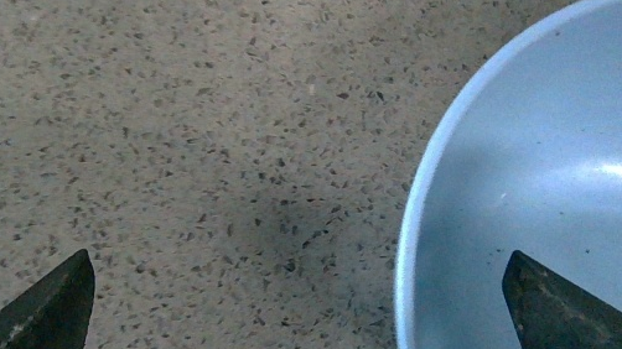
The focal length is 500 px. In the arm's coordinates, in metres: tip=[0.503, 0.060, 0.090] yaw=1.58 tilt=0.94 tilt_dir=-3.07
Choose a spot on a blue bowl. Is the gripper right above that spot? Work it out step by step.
Blue bowl: pixel (532, 168)
Going straight down, the gripper lands at: (287, 301)
Offset right in the picture ≈ 0.071 m
Offset up in the picture ≈ 0.036 m
Picture right, in the arm's axes = (cos(yaw), sin(yaw)) = (cos(1.58), sin(1.58)) = (-0.009, 1.000)
Picture up, in the arm's axes = (-sin(yaw), cos(yaw)) = (-1.000, -0.009)
Move = offset right * picture right + offset up * picture up = 0.071 * (-0.009, 1.000) + 0.036 * (-1.000, -0.009) = (-0.037, 0.071) m
Goal = tip + move = (0.503, 0.060) + (-0.037, 0.071) = (0.466, 0.131) m
Length of the move = sqrt((-0.037)^2 + 0.071^2) = 0.080 m
Lined up (within 0.02 m)? 0.080 >= 0.02, so no
